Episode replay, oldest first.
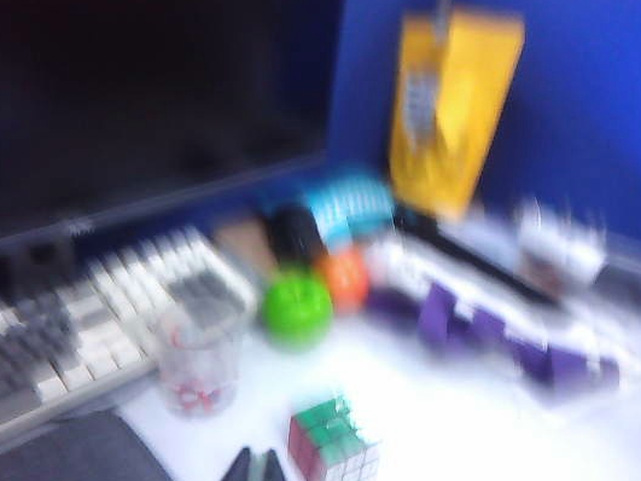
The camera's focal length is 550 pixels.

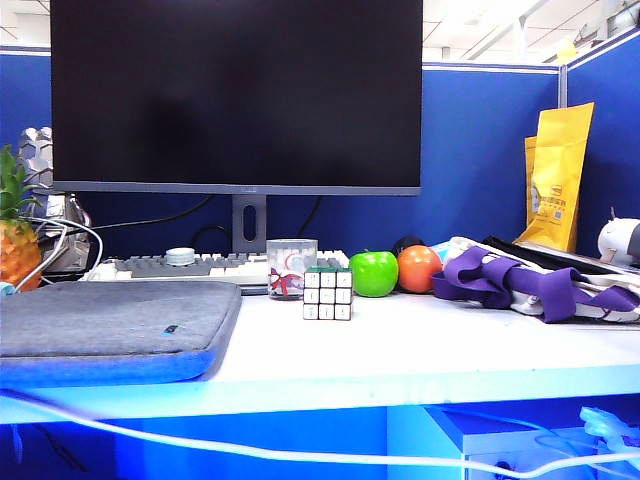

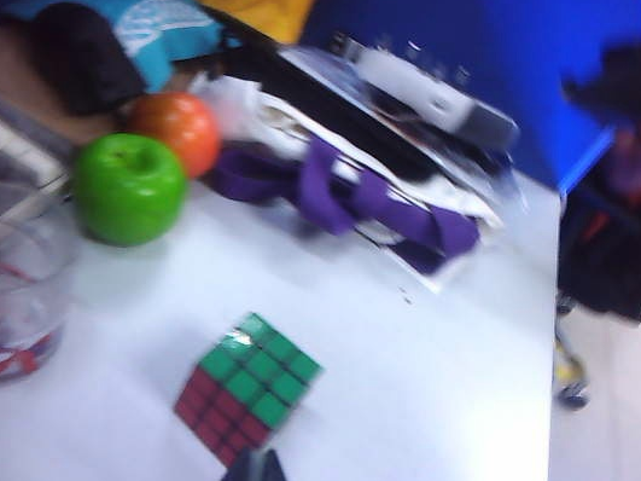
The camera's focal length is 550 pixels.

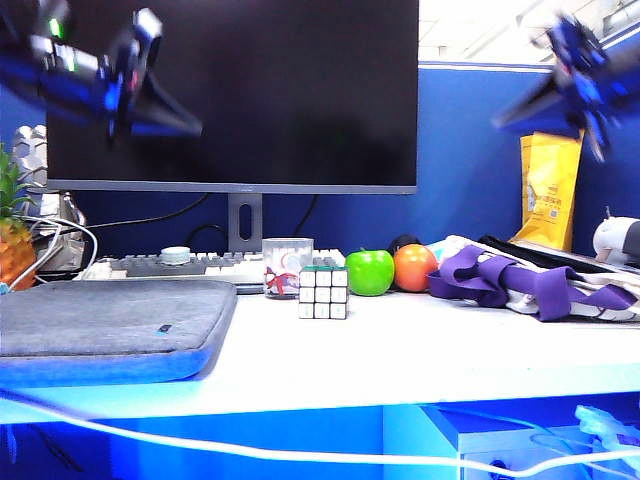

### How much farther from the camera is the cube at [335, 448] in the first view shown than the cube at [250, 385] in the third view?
5.2 inches

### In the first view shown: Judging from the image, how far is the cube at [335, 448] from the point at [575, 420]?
10.7 inches

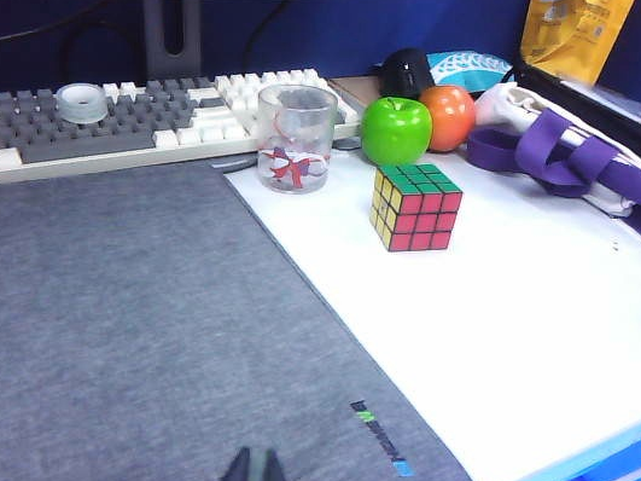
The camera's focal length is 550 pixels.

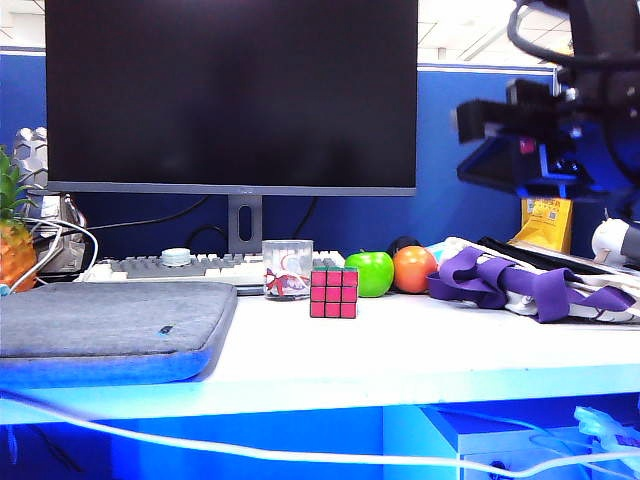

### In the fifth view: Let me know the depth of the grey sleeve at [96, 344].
12.7 inches

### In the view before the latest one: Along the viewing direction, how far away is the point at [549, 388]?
14.1 inches

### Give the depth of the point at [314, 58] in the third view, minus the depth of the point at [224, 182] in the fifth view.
5.0 inches

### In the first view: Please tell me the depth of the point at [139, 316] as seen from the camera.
22.2 inches

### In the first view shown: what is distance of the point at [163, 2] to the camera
17.2 inches

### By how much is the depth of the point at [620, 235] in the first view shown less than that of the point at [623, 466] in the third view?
35.1 inches

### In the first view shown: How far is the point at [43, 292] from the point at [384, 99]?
23.5 inches

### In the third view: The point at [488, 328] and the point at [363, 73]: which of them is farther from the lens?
the point at [363, 73]

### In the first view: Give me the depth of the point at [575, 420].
22.0 inches

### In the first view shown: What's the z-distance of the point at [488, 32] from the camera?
29.2 inches

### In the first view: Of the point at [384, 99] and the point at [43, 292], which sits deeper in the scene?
the point at [384, 99]

